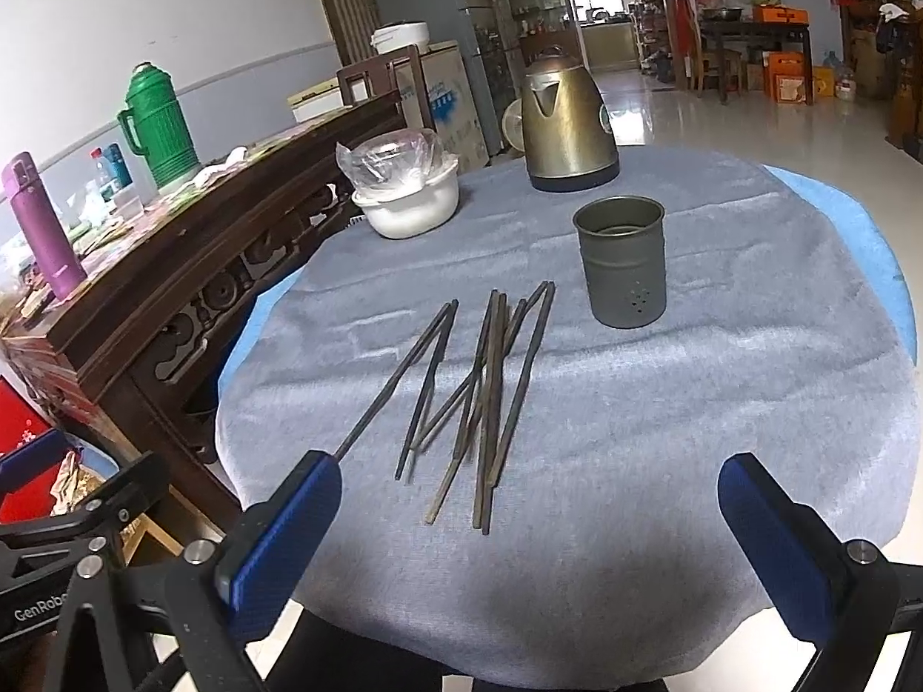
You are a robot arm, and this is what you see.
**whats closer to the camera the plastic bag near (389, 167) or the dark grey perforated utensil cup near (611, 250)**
The dark grey perforated utensil cup

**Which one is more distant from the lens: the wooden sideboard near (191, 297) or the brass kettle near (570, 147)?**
The brass kettle

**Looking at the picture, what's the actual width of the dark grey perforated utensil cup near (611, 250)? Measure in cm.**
7.0 cm

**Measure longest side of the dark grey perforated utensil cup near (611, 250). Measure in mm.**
121 mm

